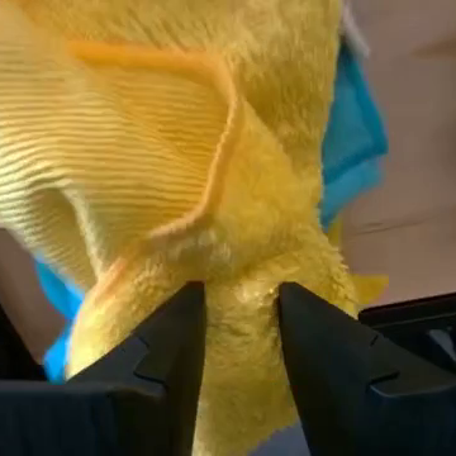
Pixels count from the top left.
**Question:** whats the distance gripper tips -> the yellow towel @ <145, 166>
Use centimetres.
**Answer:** 4.4 centimetres

